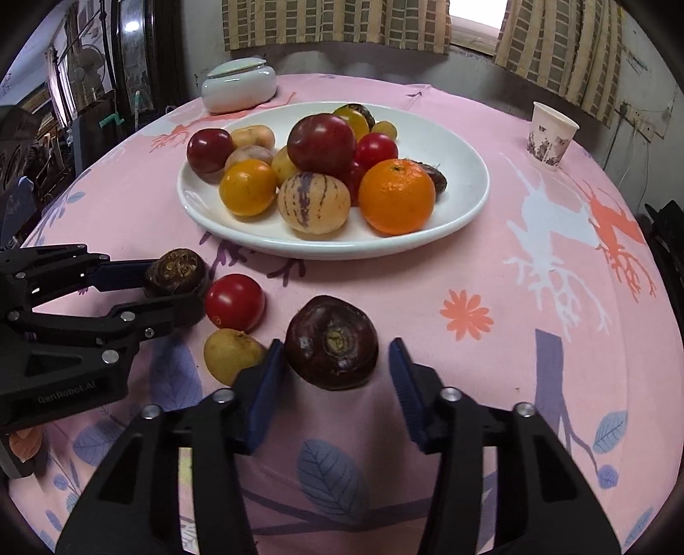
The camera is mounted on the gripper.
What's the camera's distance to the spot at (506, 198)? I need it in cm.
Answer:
20.4 cm
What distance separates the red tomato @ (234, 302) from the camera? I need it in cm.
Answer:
11.5 cm
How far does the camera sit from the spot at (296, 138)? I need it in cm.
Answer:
12.9 cm
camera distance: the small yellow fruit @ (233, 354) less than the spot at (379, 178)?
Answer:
yes
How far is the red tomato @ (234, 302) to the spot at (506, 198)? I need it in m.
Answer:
0.242 m
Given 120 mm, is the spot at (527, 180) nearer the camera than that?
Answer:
no
